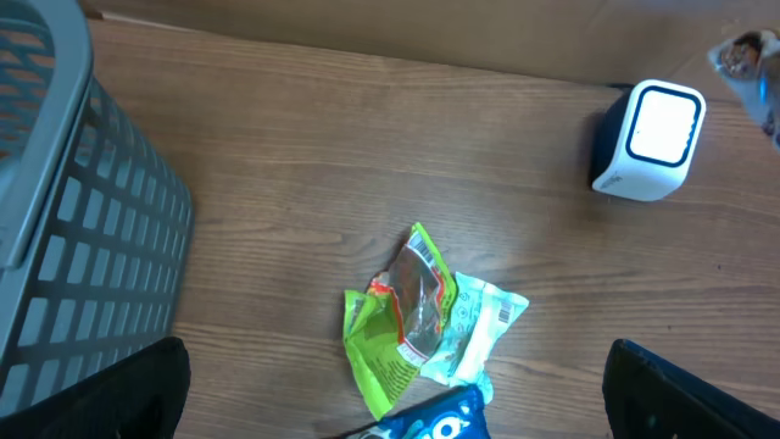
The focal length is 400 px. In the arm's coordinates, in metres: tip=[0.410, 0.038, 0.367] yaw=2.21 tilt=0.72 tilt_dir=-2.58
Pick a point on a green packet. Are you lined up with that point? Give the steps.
Green packet: pixel (396, 315)
Where the gripper would land, going straight down: (366, 335)
Offset right in the picture ≈ 0.030 m
Offset up in the picture ≈ 0.020 m
Picture right, in the arm's axes = (cos(yaw), sin(yaw)) = (cos(2.21), sin(2.21)) = (-0.597, 0.803)
Picture up, in the arm's axes = (-sin(yaw), cos(yaw)) = (-0.803, -0.597)
Move = offset right · picture right + offset up · picture up = 0.030 · (-0.597, 0.803) + 0.020 · (-0.803, -0.597) = (-0.034, 0.012) m
Goal = tip + move = (0.410, 0.038) + (-0.034, 0.012) = (0.376, 0.050) m
Distance to move = √((-0.034)² + 0.012²) = 0.036 m
Lined up (within 0.02 m)? 0.036 ≥ 0.02, so no
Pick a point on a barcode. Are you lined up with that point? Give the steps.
Barcode: pixel (416, 244)
Where the gripper would land, going straight down: (366, 335)
Offset right in the picture ≈ 0.051 m
Offset up in the picture ≈ 0.095 m
Picture right, in the arm's axes = (cos(yaw), sin(yaw)) = (cos(2.21), sin(2.21)) = (-0.597, 0.803)
Picture up, in the arm's axes = (-sin(yaw), cos(yaw)) = (-0.803, -0.597)
Move = offset right · picture right + offset up · picture up = 0.051 · (-0.597, 0.803) + 0.095 · (-0.803, -0.597) = (-0.107, -0.016) m
Goal = tip + move = (0.410, 0.038) + (-0.107, -0.016) = (0.303, 0.022) m
Distance to move = √((-0.107)² + (-0.016)²) = 0.108 m
Lined up (within 0.02 m)? 0.108 ≥ 0.02, so no
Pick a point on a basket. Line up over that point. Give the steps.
Basket: pixel (95, 201)
Where the gripper would land, going straight down: (366, 335)
Offset right in the picture ≈ -0.191 m
Offset up in the picture ≈ 0.087 m
Picture right, in the arm's axes = (cos(yaw), sin(yaw)) = (cos(2.21), sin(2.21)) = (-0.597, 0.803)
Picture up, in the arm's axes = (-sin(yaw), cos(yaw)) = (-0.803, -0.597)
Move = offset right · picture right + offset up · picture up = -0.191 · (-0.597, 0.803) + 0.087 · (-0.803, -0.597) = (0.044, -0.205) m
Goal = tip + move = (0.410, 0.038) + (0.044, -0.205) = (0.454, -0.167) m
Distance to move = √(0.044² + (-0.205)²) = 0.210 m
Already lined up (within 0.02 m)? 0.210 ≥ 0.02, so no
